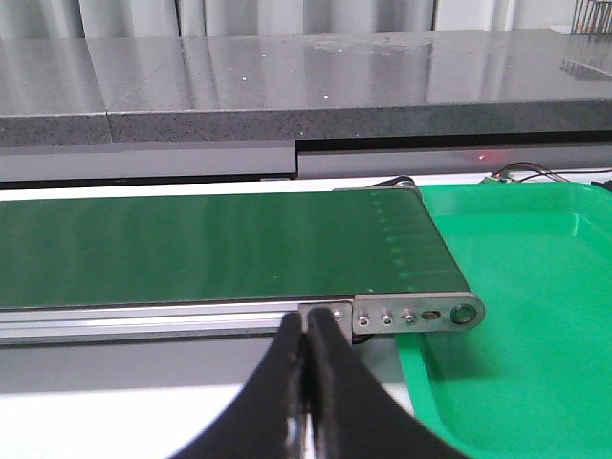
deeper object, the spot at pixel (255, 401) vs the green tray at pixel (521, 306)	green tray at pixel (521, 306)
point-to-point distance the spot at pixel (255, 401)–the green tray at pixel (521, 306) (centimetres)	35
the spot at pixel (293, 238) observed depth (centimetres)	35
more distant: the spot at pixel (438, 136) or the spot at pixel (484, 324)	spot at pixel (438, 136)
